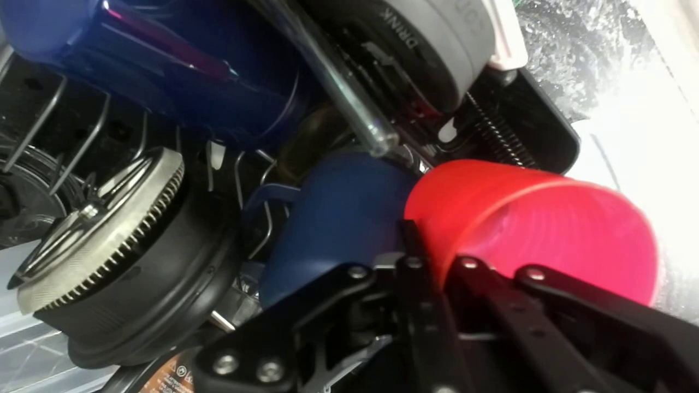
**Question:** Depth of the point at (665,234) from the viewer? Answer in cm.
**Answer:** Relative to the camera, the point at (665,234) sits at a depth of 48.2 centimetres.

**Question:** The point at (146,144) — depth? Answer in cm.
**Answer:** The point at (146,144) lies at roughly 31.2 centimetres from the camera.

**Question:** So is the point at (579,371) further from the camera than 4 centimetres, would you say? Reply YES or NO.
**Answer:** YES

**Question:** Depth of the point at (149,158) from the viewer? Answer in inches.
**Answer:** From the viewpoint of this photo, the point at (149,158) is 7.7 inches away.

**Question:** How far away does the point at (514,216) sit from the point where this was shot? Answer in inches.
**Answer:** The point at (514,216) sits 7.5 inches from the camera.

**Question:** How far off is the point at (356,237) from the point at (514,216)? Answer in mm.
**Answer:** A string stretched from the point at (514,216) to the point at (356,237) would measure 76 millimetres.

